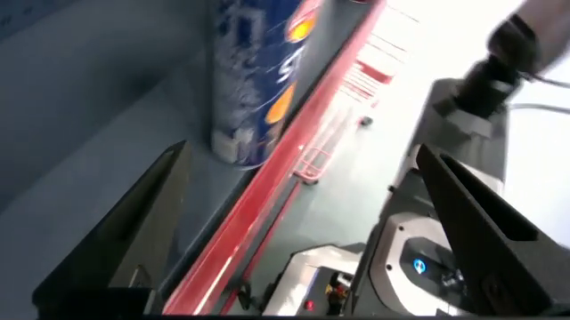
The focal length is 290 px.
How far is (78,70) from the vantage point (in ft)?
0.994

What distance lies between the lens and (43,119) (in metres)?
0.270

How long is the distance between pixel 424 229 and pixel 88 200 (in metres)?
0.401

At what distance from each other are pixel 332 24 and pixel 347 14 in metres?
0.040

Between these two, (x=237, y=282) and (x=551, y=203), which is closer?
(x=237, y=282)

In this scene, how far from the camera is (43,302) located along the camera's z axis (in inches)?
2.50

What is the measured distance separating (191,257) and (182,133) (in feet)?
0.398

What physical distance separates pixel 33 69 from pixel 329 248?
957 millimetres

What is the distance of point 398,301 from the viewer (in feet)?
1.168

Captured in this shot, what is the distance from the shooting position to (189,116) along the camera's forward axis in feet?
0.993

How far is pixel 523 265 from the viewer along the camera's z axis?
0.073 meters

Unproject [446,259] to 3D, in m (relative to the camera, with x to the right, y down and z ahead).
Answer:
(0.225, 0.129, 0.398)

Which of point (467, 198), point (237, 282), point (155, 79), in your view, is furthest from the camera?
point (237, 282)

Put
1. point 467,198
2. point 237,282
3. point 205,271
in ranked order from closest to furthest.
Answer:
1. point 467,198
2. point 205,271
3. point 237,282

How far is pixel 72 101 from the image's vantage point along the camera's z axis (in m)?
0.284

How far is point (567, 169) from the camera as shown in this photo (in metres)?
1.592

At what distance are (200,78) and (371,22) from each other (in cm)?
30.6

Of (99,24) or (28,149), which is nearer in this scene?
(28,149)

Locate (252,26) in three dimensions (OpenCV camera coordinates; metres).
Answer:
(-0.017, -0.077, 0.160)

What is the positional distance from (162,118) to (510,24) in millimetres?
468

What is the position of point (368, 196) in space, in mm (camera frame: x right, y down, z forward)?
(433, 161, 1481)

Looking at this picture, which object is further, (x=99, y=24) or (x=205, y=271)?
(x=99, y=24)

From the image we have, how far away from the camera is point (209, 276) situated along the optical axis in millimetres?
249
